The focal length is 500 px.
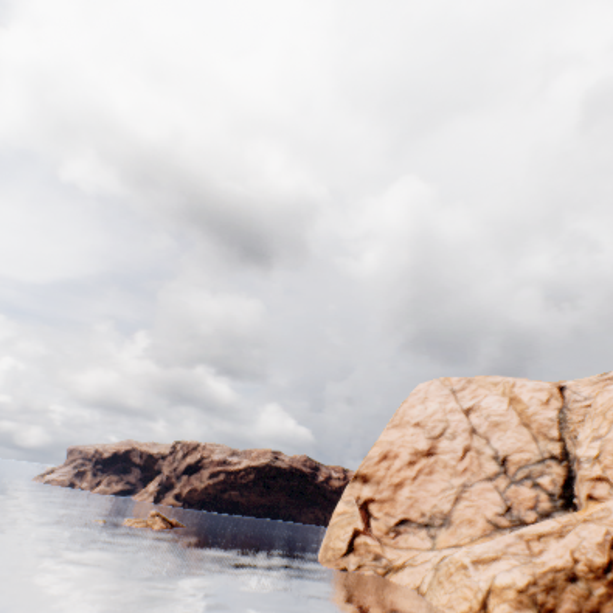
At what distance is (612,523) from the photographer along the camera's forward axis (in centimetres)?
3832

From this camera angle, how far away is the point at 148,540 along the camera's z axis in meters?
56.1

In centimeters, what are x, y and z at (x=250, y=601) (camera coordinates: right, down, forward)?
(-402, 2149, 3415)

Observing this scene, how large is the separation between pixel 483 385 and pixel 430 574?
35.1 m

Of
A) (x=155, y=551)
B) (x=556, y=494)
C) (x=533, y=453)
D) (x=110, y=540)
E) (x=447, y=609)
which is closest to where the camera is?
(x=447, y=609)

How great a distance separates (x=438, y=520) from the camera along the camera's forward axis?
6041cm

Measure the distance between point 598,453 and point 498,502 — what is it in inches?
597

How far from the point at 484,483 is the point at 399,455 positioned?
1198cm

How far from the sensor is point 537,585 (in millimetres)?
34992

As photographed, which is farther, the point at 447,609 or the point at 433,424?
the point at 433,424

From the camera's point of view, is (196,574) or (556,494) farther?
(556,494)

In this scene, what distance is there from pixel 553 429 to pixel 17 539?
61.3 metres

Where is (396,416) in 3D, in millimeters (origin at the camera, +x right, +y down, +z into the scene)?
(13813, 17424, 74944)

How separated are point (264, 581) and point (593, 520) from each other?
28095 millimetres

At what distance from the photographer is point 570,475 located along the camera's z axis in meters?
56.9

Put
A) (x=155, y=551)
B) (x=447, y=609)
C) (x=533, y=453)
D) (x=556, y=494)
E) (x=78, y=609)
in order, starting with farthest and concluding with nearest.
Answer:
(x=533, y=453) > (x=556, y=494) > (x=155, y=551) > (x=447, y=609) > (x=78, y=609)

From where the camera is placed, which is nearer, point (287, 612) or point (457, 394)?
point (287, 612)

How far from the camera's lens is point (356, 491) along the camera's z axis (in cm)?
6608

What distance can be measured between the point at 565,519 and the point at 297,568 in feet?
87.4

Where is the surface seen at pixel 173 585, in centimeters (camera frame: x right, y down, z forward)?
(-1006, 2129, 3579)

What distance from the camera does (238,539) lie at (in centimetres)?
6791

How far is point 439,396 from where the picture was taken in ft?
246

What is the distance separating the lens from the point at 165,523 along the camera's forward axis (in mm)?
70015
